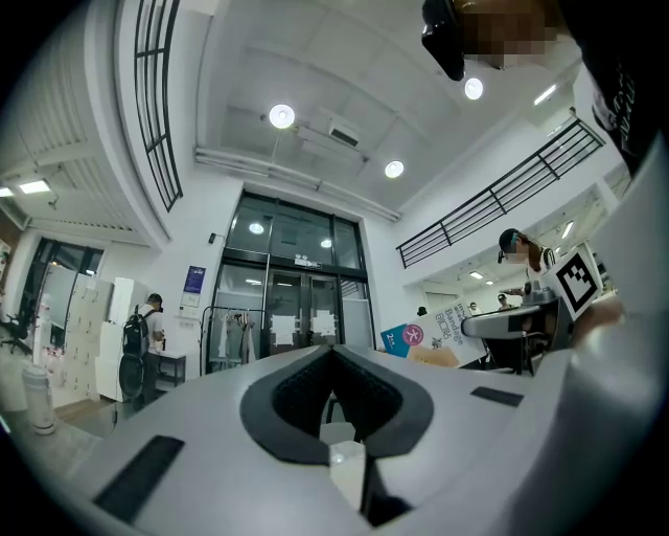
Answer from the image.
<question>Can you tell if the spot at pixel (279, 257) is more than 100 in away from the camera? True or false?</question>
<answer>True</answer>
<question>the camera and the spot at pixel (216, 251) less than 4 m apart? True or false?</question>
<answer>True</answer>
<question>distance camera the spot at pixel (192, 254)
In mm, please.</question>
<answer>2258</answer>
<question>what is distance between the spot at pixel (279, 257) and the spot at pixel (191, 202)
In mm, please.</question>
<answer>2274</answer>
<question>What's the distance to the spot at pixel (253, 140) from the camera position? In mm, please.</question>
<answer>3376</answer>
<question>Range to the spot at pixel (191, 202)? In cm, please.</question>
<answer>254</answer>
